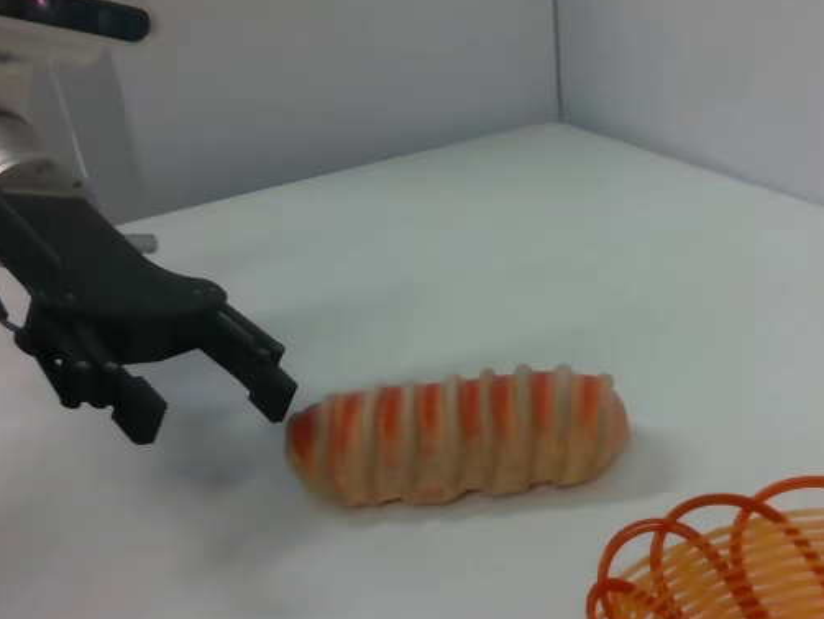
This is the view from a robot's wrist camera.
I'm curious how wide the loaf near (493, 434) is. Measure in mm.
I'd say 51 mm.

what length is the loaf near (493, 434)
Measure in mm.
149 mm end to end.

